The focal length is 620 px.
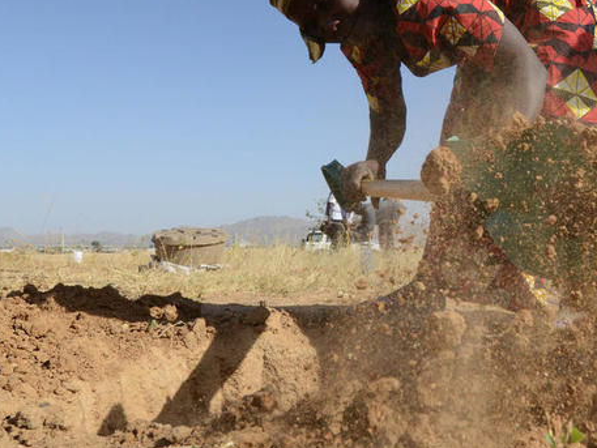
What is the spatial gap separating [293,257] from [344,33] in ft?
13.2

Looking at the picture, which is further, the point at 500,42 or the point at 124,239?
the point at 124,239

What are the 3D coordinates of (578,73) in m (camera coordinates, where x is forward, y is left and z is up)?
(1.99, -0.94, 0.51)

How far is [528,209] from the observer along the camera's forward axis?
152cm

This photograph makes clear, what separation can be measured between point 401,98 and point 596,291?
54.3 inches

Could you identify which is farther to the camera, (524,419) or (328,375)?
(328,375)

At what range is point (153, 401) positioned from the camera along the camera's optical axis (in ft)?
7.60

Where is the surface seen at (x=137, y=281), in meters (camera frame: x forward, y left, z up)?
(4.58, 1.14, -0.40)

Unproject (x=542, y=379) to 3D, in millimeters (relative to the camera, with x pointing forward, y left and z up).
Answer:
(1293, -509, -320)

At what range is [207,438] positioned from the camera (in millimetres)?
1506

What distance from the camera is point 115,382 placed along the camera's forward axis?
2232 mm

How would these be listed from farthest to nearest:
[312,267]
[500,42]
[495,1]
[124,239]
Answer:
[124,239] > [312,267] > [495,1] > [500,42]

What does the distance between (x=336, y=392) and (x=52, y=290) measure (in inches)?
70.9

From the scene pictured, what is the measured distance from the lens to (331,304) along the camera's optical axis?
3387 millimetres

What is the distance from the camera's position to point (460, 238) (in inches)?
70.7

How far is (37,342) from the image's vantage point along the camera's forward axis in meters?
2.28

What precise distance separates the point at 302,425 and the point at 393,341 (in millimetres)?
429

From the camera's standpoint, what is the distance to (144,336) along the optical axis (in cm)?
245

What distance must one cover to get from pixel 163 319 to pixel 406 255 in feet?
10.3

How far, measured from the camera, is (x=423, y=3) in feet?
5.71

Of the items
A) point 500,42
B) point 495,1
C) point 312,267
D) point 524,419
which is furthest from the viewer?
point 312,267

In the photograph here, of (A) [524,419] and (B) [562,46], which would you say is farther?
(B) [562,46]

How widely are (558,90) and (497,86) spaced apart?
0.38 metres
